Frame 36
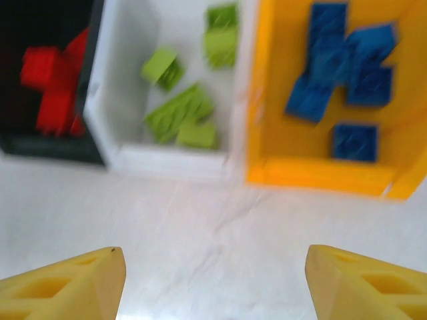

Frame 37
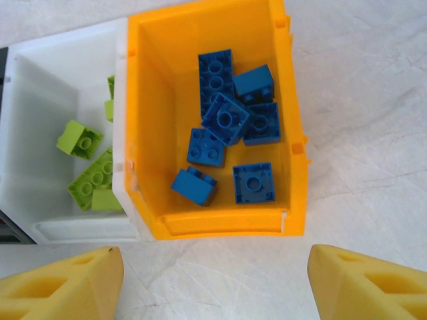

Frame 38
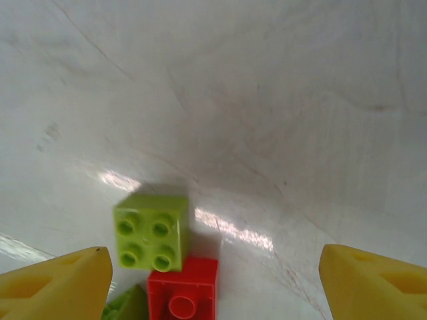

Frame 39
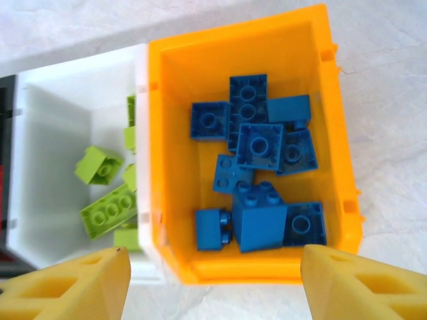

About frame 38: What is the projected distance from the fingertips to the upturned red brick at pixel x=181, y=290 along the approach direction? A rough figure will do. About 2 cm along the axis.
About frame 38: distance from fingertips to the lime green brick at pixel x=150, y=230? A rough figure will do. I'd put it at 4 cm.
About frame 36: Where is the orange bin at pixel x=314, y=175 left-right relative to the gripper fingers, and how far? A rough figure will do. Approximately 7 cm right.
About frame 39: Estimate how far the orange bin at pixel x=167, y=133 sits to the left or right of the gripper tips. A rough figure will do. Should be 3 cm left.
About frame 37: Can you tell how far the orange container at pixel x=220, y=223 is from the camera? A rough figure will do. The depth is 20 cm.
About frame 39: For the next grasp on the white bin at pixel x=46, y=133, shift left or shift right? From what I can see, left.
